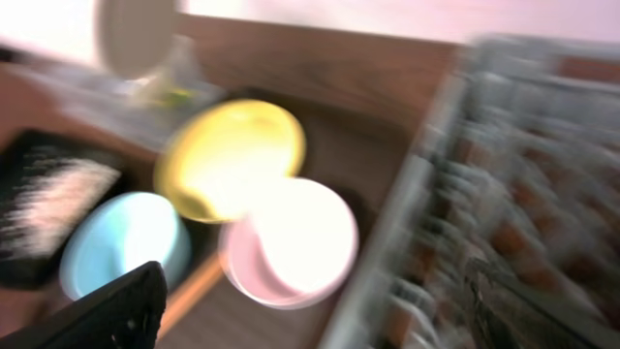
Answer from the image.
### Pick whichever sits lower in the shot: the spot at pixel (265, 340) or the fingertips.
the spot at pixel (265, 340)

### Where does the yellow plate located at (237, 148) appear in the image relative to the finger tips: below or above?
above

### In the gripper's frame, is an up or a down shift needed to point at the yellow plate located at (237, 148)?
down

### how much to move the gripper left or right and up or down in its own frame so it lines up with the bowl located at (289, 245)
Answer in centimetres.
2.0 to the left, 13.1 down

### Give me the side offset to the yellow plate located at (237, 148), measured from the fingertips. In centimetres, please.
9.6 to the left

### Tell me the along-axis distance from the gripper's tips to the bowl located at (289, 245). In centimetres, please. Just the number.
19.1

